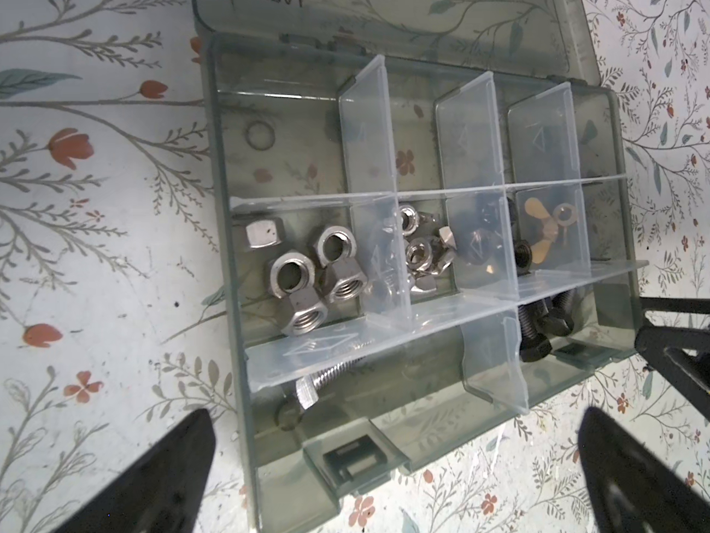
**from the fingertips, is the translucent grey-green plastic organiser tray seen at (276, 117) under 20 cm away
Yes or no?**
yes

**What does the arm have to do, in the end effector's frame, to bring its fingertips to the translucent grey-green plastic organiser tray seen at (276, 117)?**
6.4 cm to the left, then 4.3 cm up, then 14.7 cm forward

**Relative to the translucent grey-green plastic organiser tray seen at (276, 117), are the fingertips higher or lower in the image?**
lower

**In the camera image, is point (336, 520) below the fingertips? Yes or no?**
yes

